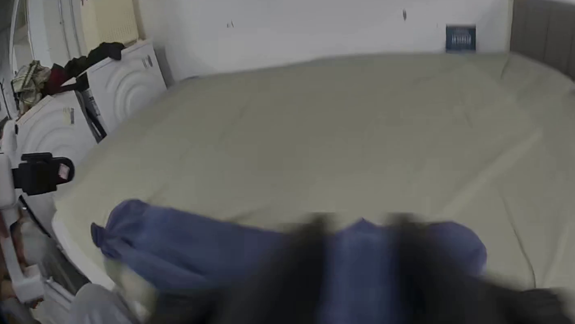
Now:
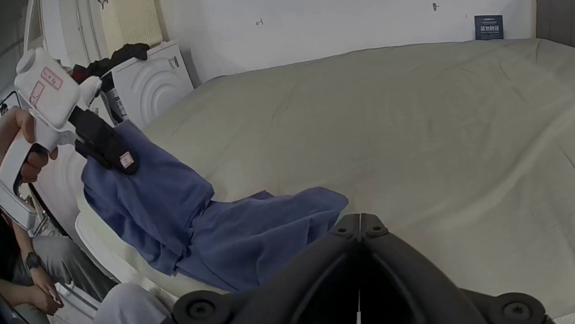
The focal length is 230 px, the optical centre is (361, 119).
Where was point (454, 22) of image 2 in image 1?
[424, 32]
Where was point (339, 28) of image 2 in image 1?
[307, 33]
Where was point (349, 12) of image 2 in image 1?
[318, 18]
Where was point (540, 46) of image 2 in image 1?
[509, 63]
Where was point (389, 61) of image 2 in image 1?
[349, 74]
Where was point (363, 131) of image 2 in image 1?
[301, 156]
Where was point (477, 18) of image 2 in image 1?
[449, 28]
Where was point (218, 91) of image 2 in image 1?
[186, 95]
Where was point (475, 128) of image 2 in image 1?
[410, 160]
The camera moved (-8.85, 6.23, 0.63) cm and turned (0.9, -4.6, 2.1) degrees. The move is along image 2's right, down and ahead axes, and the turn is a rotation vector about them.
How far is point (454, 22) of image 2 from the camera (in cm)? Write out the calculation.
In image 1: (424, 32)
Lens distortion: too large to triangulate
Estimated depth ~ 110.4 cm
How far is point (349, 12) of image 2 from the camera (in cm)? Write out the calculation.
In image 1: (318, 18)
Lens distortion: too large to triangulate
Estimated depth ~ 113.4 cm
